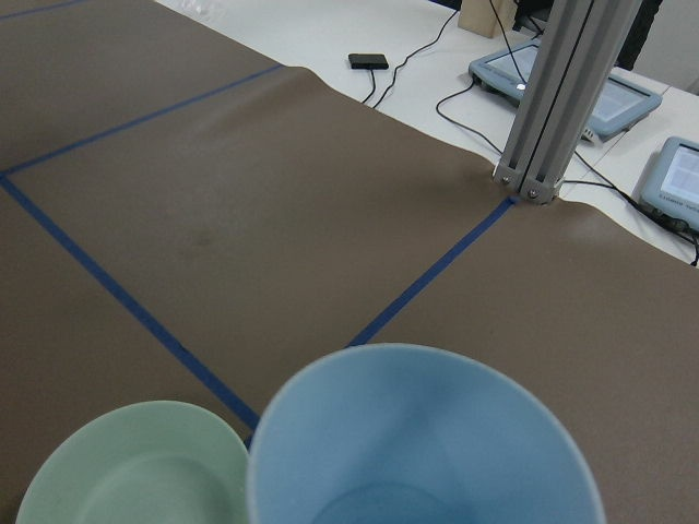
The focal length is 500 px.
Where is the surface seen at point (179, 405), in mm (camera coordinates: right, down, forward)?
(-102, 88, 303)

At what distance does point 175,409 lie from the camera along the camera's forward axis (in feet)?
0.998

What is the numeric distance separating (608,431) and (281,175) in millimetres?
384

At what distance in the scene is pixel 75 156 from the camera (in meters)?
0.544

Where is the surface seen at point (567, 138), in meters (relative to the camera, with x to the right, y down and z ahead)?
(0.210, -0.118, 0.486)

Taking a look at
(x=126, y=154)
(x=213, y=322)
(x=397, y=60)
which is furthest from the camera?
(x=397, y=60)

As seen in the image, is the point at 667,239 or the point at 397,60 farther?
the point at 397,60

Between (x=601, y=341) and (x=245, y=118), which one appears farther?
(x=245, y=118)

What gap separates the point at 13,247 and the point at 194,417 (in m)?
0.271

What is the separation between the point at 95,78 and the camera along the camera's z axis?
2.197 ft

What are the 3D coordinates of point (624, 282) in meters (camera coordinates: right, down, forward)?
(0.253, 0.020, 0.465)

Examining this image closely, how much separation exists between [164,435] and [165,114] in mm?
434

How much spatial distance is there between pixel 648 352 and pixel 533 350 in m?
0.097

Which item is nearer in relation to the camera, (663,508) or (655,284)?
(663,508)

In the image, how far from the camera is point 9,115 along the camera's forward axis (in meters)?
0.594

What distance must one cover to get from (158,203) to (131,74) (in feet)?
0.949

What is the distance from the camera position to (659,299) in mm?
452

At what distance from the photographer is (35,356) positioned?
14.58 inches

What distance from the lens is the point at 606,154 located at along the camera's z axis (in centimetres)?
81.3

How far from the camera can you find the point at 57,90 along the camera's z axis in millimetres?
642

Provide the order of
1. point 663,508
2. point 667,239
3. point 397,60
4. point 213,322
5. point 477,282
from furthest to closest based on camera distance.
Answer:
point 397,60 > point 667,239 > point 477,282 > point 213,322 > point 663,508

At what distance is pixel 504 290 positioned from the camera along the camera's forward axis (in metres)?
0.447

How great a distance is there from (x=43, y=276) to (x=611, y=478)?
0.461 meters
